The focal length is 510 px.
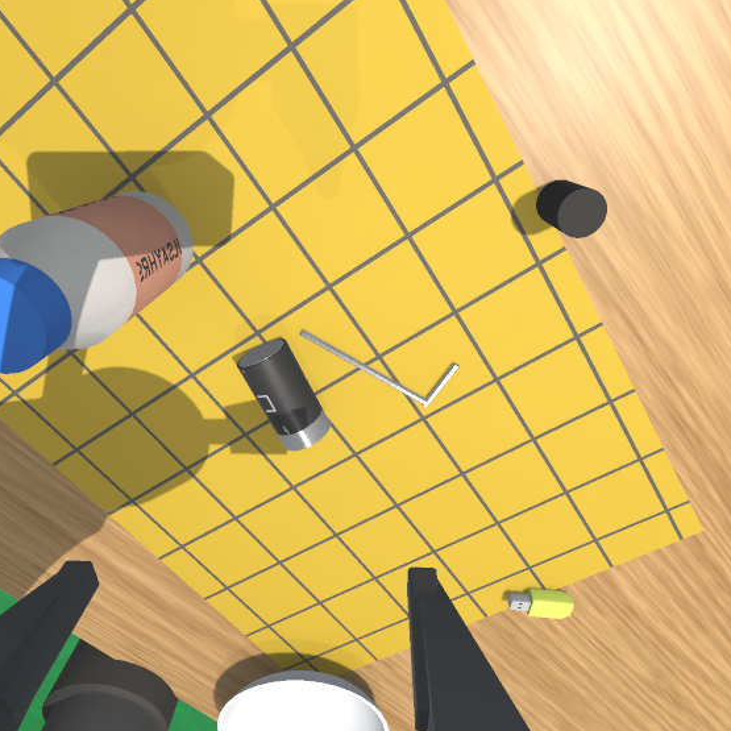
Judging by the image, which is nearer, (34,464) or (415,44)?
(415,44)

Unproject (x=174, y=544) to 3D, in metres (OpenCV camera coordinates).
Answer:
(-0.118, 0.111, 0.312)

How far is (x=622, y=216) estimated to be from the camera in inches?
8.71

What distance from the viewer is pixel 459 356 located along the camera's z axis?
0.25 meters

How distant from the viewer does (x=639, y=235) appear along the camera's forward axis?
224 millimetres

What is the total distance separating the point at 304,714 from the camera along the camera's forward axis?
381 mm

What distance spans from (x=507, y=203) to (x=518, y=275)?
3.3 centimetres

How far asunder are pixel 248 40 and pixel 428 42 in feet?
0.23

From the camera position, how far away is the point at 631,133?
207 mm

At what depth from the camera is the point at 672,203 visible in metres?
0.22

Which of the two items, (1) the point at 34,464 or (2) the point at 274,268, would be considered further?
(1) the point at 34,464

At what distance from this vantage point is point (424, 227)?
224 mm

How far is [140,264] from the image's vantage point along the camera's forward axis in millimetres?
179

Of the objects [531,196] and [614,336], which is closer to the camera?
[531,196]

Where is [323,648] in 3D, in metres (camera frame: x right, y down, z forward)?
(-0.029, 0.198, 0.353)

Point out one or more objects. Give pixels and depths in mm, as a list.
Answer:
- hex key (381, 376): 254 mm
- battery (285, 394): 234 mm
- bowl (300, 706): 377 mm
- cap (572, 208): 191 mm
- bottle (83, 274): 153 mm
- plug (541, 603): 313 mm

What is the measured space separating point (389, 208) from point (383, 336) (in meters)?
0.06

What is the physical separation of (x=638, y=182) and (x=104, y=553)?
0.36 metres
